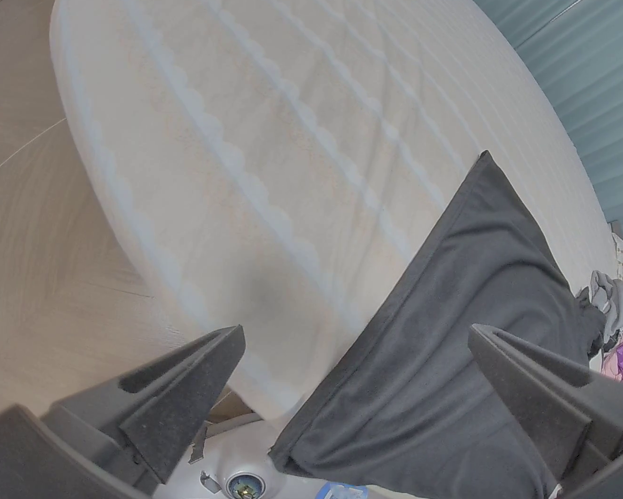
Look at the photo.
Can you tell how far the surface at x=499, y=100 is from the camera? about 361 millimeters
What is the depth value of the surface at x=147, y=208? about 148 millimeters
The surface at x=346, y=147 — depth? about 199 millimeters
